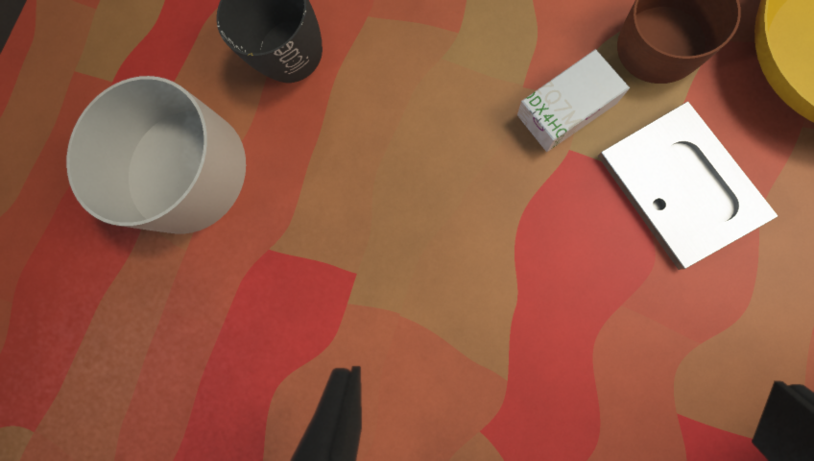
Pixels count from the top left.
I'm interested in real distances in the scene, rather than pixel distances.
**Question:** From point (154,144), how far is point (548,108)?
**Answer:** approximately 282 mm

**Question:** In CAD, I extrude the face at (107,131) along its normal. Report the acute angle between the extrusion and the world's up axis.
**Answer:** approximately 88°

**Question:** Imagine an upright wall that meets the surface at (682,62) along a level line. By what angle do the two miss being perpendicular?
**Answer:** approximately 90°

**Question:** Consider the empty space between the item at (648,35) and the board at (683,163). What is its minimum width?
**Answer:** approximately 16 mm

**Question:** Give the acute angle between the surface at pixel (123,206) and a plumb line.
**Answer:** approximately 2°

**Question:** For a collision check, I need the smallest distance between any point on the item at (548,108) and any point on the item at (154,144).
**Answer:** approximately 193 mm

